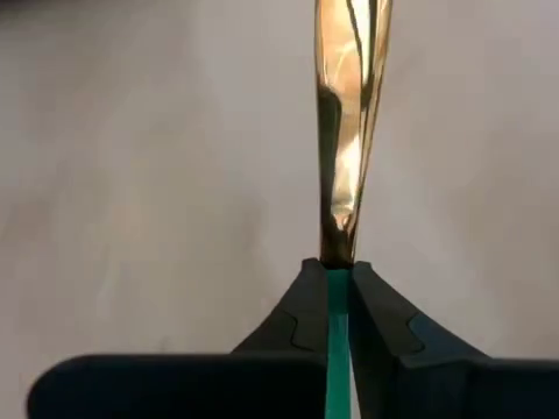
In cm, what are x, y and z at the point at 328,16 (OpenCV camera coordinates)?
(1.1, -4.4, 8.5)

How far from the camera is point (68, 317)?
0.197 meters

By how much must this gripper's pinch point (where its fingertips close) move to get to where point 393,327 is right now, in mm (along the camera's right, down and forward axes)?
(4, 2, -42)

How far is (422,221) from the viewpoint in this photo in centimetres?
20.2

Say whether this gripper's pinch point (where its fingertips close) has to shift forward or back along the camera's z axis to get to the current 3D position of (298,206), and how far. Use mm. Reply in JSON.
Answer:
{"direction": "forward", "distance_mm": 100}

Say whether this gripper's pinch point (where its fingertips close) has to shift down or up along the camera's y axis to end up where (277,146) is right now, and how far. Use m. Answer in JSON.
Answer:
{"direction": "up", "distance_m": 0.056}

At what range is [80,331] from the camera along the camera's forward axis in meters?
0.194

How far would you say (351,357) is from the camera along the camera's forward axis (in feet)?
0.286

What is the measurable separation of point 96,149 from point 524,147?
9.98 inches

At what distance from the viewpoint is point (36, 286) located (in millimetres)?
203

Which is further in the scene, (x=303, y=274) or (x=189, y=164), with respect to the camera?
(x=189, y=164)

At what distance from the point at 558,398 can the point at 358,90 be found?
0.072m

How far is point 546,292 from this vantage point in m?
0.186

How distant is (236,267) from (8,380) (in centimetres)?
12.2

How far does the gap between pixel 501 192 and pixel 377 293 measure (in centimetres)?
16.4

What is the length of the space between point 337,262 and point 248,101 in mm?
159

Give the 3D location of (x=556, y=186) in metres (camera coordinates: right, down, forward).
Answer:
(0.158, -0.013, 0.204)

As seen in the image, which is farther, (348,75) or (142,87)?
(142,87)

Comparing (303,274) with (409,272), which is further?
(409,272)

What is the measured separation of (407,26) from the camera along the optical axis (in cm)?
24.6

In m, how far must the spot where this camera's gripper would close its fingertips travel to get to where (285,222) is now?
0.099

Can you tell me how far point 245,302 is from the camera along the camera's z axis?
0.635 ft

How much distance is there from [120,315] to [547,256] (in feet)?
0.743

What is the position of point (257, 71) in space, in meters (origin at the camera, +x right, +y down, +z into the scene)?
(-0.013, -0.087, 0.240)

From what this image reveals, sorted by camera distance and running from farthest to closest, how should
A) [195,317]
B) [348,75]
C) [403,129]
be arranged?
[403,129] > [195,317] > [348,75]

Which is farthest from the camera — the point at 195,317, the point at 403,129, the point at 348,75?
the point at 403,129

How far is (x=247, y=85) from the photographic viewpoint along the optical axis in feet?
0.777
